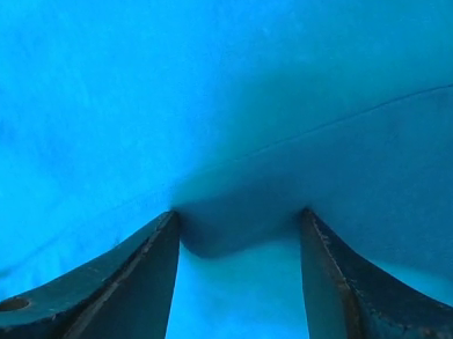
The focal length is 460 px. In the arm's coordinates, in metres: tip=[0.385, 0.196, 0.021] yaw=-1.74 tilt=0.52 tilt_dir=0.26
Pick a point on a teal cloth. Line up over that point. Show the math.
Teal cloth: at (374, 60)
Going straight down, the gripper lands at: (239, 220)
Offset right in the picture ≈ 0.039 m
Offset up in the picture ≈ 0.053 m
Picture right, in the arm's axes = (cos(yaw), sin(yaw)) = (cos(-1.74), sin(-1.74)) = (-0.168, -0.986)
Picture up, in the arm's axes = (-sin(yaw), cos(yaw)) = (0.986, -0.168)
Move = offset right × picture right + offset up × picture up = 0.039 × (-0.168, -0.986) + 0.053 × (0.986, -0.168) = (0.046, -0.047) m
Goal = tip + move = (0.385, 0.196) + (0.046, -0.047) = (0.431, 0.149) m
Distance to move = √(0.046² + (-0.047)²) = 0.066 m
Lined up to begin with (within 0.02 m)? 0.066 ≥ 0.02, so no
